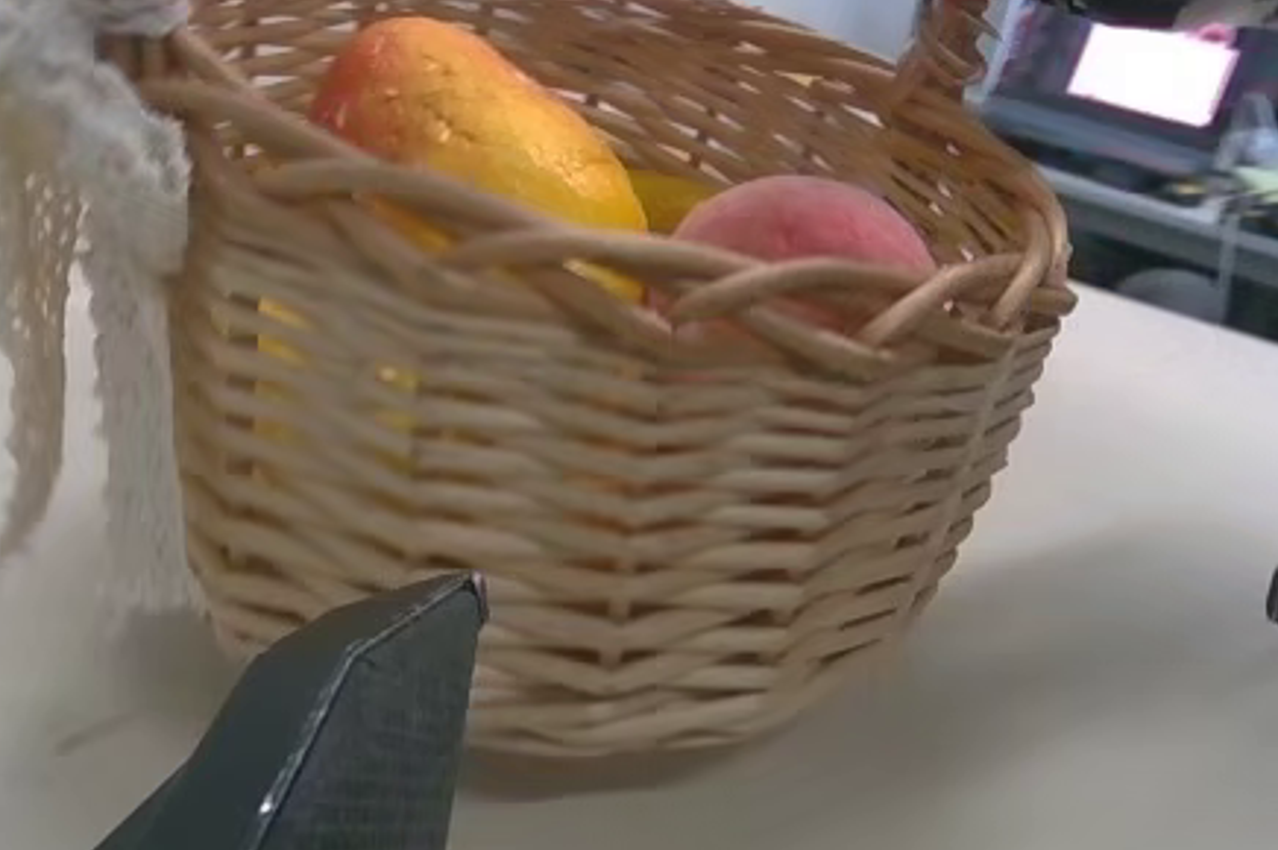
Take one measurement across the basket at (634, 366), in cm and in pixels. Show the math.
True span ≈ 15.7 cm
Edge pixels: (167, 298), (1019, 423)
Span in pixels = √((1019 − 167)² + (423 − 298)²) = 861 px
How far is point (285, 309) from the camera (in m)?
0.176
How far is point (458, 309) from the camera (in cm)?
16.7
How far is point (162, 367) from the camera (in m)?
0.192
